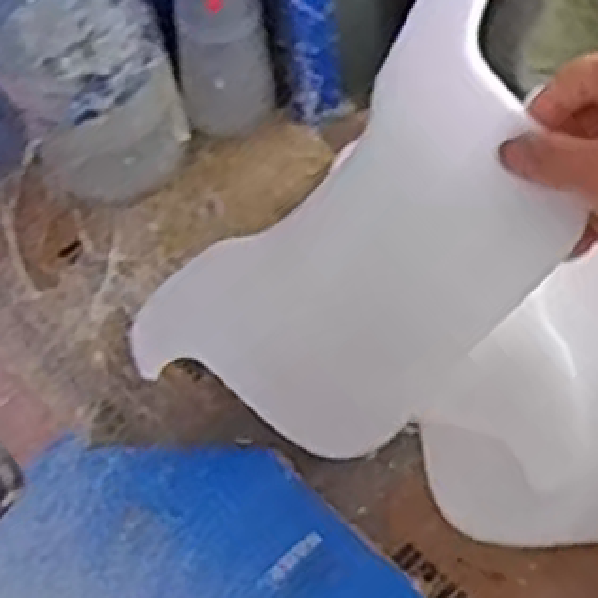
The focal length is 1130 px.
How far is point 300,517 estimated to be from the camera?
0.510m

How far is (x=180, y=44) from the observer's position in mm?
606

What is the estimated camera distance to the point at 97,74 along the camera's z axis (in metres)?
0.547

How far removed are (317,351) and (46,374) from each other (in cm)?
13.7

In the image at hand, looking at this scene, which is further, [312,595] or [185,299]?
[185,299]

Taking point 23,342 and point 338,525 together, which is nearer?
point 338,525

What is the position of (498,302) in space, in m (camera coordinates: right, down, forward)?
(0.097, 0.002, 0.541)

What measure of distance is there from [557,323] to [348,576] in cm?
15.9

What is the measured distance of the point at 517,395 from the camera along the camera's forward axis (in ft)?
1.725

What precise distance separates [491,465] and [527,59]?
0.252 m

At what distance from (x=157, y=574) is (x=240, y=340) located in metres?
0.116

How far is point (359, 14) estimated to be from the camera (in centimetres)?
85.7

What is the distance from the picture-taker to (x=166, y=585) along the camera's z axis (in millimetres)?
496

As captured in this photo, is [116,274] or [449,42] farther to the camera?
[116,274]

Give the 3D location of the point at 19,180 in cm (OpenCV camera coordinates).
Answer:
(-14.4, -6.2, 59.3)

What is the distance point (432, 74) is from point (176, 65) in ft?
0.492

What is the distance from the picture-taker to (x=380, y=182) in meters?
0.555

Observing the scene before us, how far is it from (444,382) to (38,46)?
0.247m

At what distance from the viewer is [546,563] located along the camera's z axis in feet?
1.611

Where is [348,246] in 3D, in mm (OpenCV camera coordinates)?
(24, -26, 557)

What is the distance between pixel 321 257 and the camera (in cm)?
55.7
